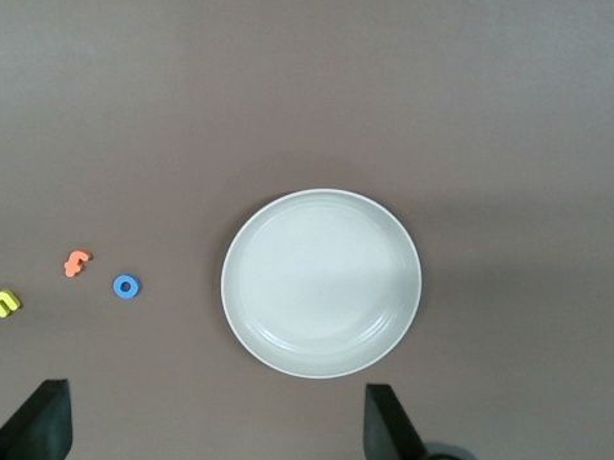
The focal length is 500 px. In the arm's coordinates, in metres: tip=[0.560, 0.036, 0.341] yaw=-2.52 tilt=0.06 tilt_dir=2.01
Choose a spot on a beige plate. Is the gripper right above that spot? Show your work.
Beige plate: at (321, 283)
Going straight down, the gripper lands at: (245, 211)
Error right in the picture ~ 0.077 m
Error up in the picture ~ -0.076 m
Picture right, in the arm's axes = (cos(yaw), sin(yaw)) = (cos(-2.52), sin(-2.52)) = (-0.813, -0.582)
Picture up, in the arm's axes = (-sin(yaw), cos(yaw)) = (0.582, -0.813)
Move = error right * picture right + error up * picture up = 0.077 * (-0.813, -0.582) + (-0.076) * (0.582, -0.813) = (-0.107, 0.017) m
New position = tip + move = (0.560, 0.036) + (-0.107, 0.017) = (0.453, 0.053) m
Distance to move = sqrt((-0.107)**2 + 0.017**2) = 0.108 m
Lined up (within 0.02 m)? 0.108 >= 0.02, so no
